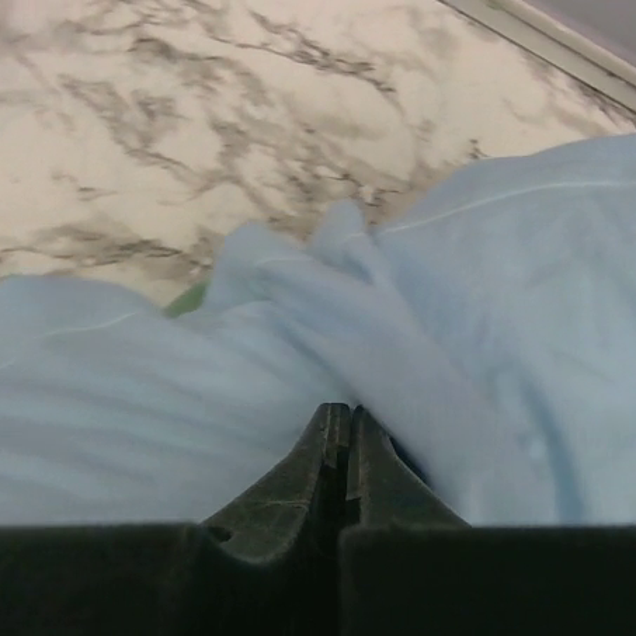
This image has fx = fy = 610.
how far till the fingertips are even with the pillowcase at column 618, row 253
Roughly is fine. approx. 54 mm
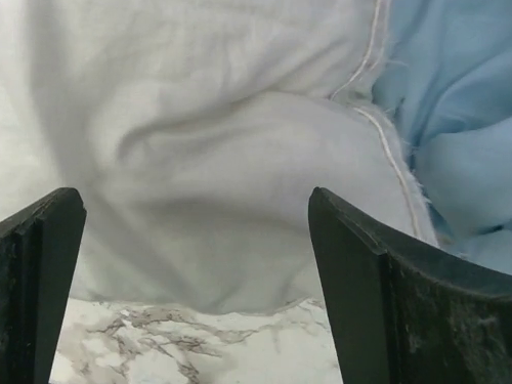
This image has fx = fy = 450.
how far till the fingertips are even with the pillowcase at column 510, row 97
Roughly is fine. approx. 111 mm
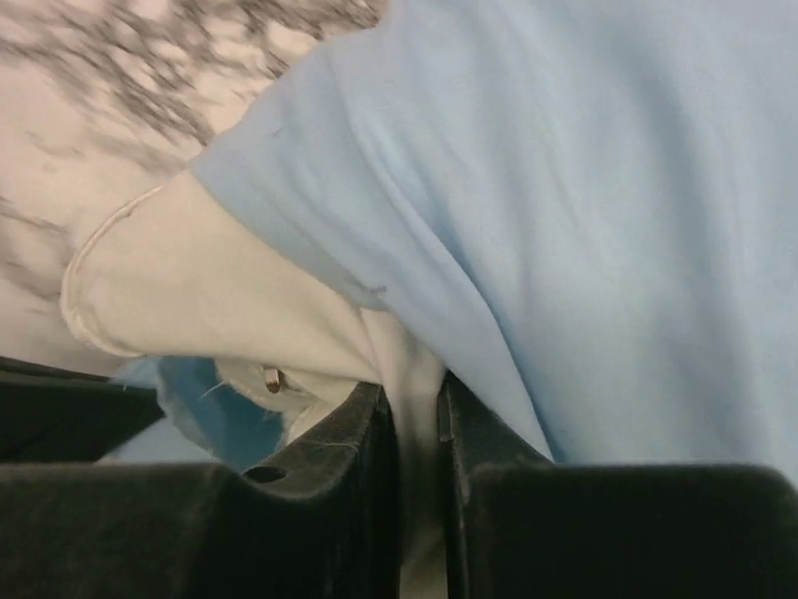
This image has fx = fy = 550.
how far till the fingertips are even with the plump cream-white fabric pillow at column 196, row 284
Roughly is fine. approx. 17 mm
